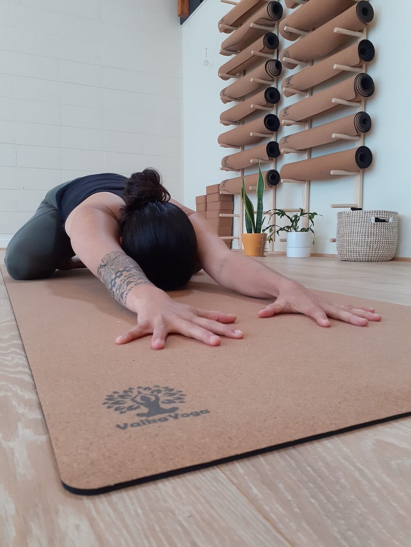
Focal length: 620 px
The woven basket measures 1 foot across.
